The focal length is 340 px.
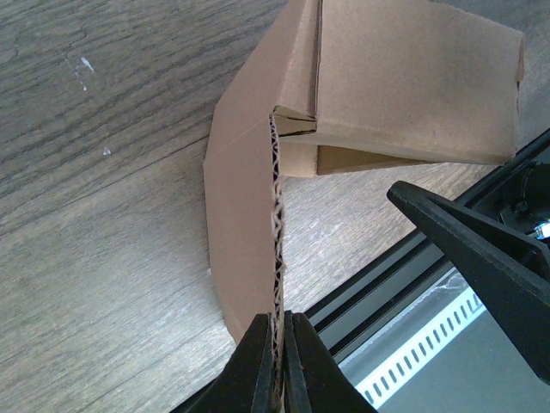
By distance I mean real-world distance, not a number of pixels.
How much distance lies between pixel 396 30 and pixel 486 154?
0.056 meters

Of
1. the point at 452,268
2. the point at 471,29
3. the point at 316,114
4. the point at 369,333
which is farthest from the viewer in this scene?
the point at 452,268

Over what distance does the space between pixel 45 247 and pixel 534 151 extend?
1.685 feet

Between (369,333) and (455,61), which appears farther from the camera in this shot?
(369,333)

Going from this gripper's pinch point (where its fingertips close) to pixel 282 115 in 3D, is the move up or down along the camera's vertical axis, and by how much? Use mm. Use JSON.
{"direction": "up", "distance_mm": 64}

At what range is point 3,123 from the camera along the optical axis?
226 millimetres

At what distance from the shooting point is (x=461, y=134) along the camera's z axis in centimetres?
11.9

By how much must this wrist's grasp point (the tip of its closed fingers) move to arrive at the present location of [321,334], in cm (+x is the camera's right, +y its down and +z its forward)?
(4.0, 8.2, 22.0)

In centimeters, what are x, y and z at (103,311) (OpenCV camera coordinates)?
(-13.2, 7.7, 25.2)

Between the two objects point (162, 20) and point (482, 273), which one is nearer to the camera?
point (482, 273)

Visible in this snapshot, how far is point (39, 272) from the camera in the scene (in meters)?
0.236

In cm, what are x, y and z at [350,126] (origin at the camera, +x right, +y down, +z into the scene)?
(2.2, -2.6, 10.3)

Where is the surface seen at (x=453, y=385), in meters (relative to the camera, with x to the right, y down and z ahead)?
(0.195, 0.196, 0.371)

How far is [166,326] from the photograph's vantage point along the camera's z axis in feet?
0.878

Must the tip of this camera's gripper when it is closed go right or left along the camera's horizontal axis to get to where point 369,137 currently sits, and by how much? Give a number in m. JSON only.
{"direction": "right", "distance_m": 0.028}

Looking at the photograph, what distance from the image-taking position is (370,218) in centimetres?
33.0

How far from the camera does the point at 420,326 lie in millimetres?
353

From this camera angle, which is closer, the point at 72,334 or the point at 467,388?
the point at 72,334

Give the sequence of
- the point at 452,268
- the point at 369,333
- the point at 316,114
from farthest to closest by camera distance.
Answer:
the point at 452,268, the point at 369,333, the point at 316,114

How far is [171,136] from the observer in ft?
0.864

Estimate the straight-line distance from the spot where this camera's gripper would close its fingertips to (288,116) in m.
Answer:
0.064

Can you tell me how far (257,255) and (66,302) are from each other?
20.2 centimetres

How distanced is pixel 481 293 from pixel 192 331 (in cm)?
22.7

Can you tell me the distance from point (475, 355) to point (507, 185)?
0.197 m

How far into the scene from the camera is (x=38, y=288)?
23.7 centimetres

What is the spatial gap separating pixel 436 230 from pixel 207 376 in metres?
0.239

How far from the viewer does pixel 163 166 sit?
0.262 metres
